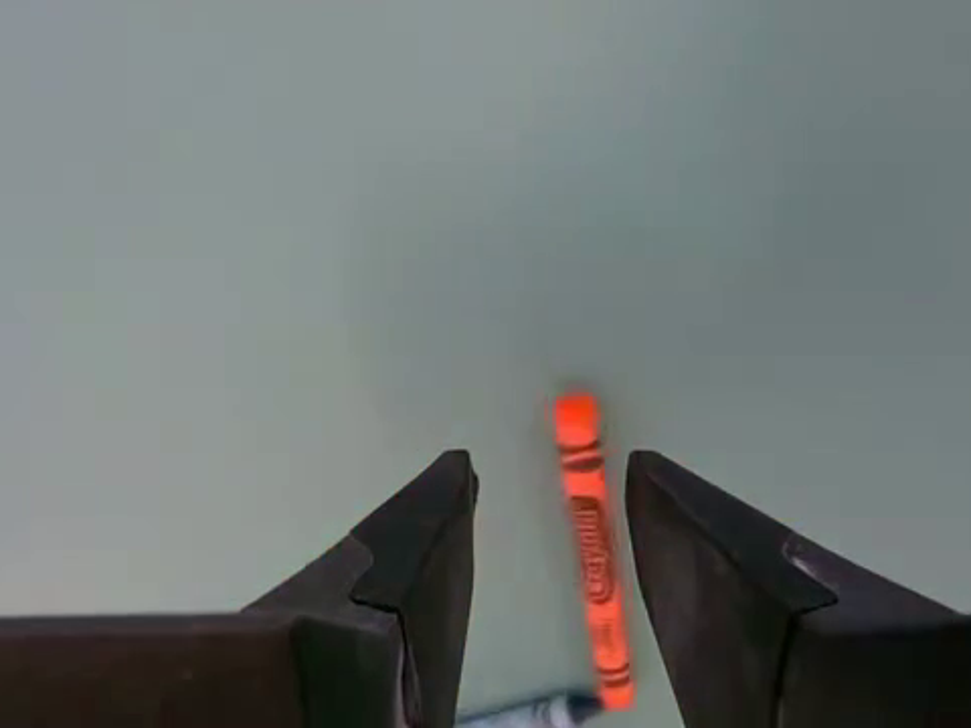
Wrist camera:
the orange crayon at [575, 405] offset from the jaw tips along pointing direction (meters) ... 0.031
